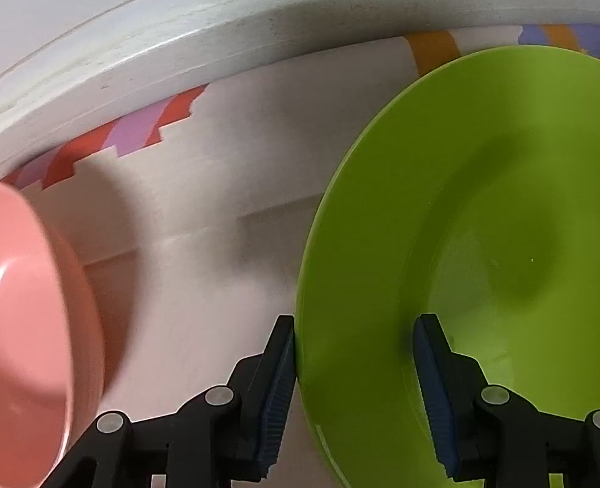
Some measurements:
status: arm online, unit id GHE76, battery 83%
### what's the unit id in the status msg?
The unit id is GHE76.

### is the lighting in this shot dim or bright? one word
Dim

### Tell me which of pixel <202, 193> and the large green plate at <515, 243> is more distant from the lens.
pixel <202, 193>

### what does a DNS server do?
It translates domain names into IP addresses.

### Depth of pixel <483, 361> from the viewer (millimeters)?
~115 mm

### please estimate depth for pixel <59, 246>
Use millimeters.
~112 mm

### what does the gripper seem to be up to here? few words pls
Grasping a plate's rim

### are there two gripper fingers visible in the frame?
Yes, two black fingers

